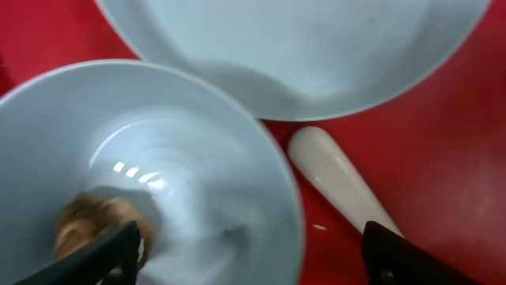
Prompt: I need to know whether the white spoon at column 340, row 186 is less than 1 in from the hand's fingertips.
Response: Nope.

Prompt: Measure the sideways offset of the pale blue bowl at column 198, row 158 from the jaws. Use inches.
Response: Left: 1.0 in.

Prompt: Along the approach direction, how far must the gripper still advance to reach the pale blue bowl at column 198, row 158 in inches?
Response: 1.3 in.

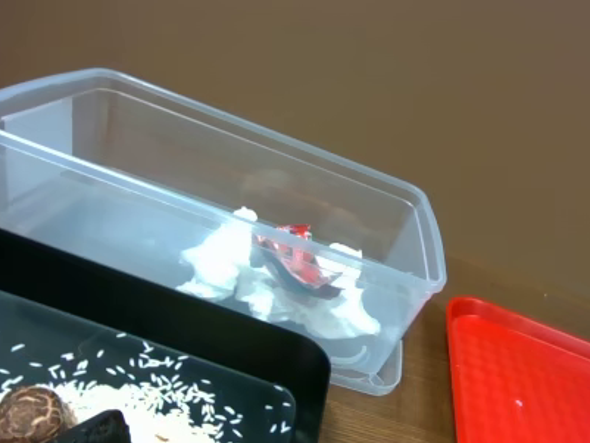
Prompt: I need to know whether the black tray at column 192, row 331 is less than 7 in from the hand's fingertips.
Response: Nope.

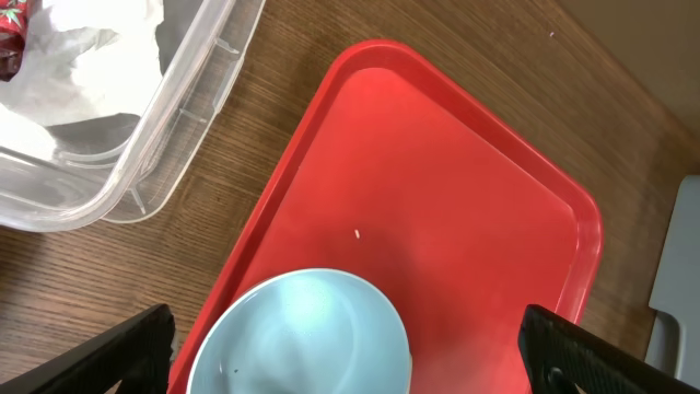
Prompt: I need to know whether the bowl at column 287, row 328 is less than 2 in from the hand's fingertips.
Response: Nope.

